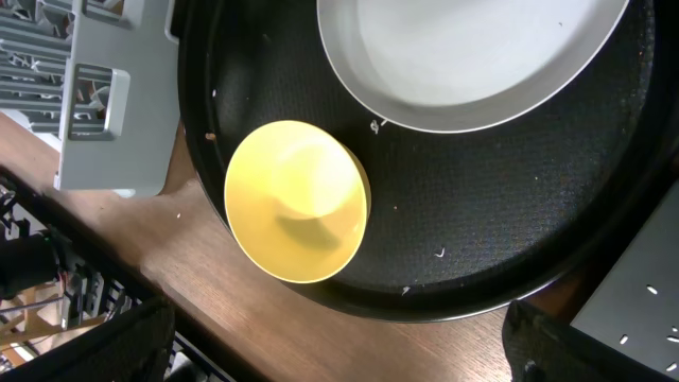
From where this photo was taken, how far away is the spot at pixel (39, 163)? (Unit: centimetres)
Depth: 46.9 centimetres.
How far off is the spot at pixel (452, 215) from whoever took this picture? (Unit: centimetres)
Estimated at 25.4 centimetres.
The spot at pixel (636, 300) is how far from the camera? (Unit: centimetres)
Maybe 21.8 centimetres.
Checking: how far is the spot at pixel (584, 150) from my camera right now? (Unit: centimetres)
I'd estimate 21.6 centimetres.
Q: distance between the spot at pixel (292, 366) and the spot at pixel (584, 150)? (Unit: centimetres)
I get 31.0 centimetres.
Check: the spot at pixel (292, 366) nearer than 70 centimetres to camera? True or false?
True
